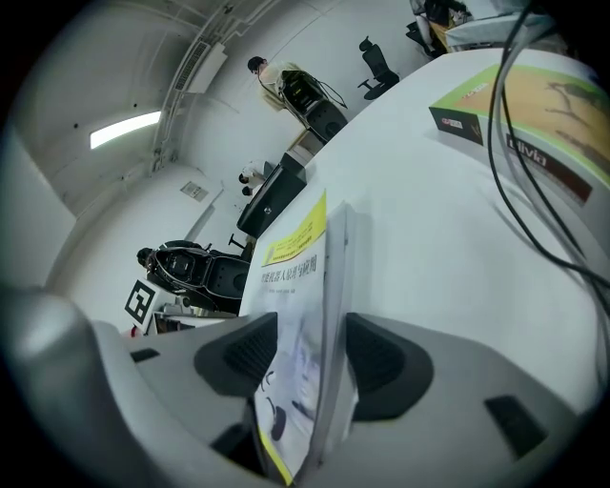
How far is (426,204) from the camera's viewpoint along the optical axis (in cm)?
9.9

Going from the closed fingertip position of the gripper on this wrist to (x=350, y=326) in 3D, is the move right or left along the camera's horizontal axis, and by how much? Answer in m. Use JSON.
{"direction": "right", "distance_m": 0.033}

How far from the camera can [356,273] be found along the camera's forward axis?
124 millimetres

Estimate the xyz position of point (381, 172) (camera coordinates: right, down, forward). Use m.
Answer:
(0.088, -0.089, 0.158)

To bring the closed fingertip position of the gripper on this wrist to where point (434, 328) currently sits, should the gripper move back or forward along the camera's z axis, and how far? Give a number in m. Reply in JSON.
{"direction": "back", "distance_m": 0.044}

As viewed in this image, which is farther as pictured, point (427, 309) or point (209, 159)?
point (209, 159)

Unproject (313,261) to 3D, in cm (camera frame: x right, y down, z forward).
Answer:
(0.2, 1.8, 13.8)

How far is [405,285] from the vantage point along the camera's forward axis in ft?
0.290

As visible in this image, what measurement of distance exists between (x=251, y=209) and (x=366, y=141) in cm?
33.5

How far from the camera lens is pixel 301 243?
0.171 metres

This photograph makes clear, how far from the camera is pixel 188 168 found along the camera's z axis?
2.684 m

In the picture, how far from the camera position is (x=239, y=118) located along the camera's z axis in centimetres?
217.7

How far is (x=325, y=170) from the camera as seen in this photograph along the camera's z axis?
296mm

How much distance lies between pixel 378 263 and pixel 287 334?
0.367 feet

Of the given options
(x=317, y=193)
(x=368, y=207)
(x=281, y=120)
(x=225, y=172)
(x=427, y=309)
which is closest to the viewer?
(x=427, y=309)

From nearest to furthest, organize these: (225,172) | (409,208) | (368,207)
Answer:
(409,208) < (368,207) < (225,172)

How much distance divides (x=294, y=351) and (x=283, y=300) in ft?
0.194

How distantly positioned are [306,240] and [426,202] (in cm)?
12.3

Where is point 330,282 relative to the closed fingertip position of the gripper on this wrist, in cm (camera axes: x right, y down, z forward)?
(2.4, -1.8, 1.9)

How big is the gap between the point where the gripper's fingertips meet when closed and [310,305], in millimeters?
19

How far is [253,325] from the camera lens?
0.074 meters

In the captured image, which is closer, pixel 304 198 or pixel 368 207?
pixel 368 207

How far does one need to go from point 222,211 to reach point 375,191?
3613 mm

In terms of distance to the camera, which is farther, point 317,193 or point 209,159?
point 209,159

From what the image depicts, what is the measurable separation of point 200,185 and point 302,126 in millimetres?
2664

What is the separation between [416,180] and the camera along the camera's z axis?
0.115 meters

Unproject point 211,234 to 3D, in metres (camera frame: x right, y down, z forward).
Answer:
(-2.009, -0.170, 2.552)
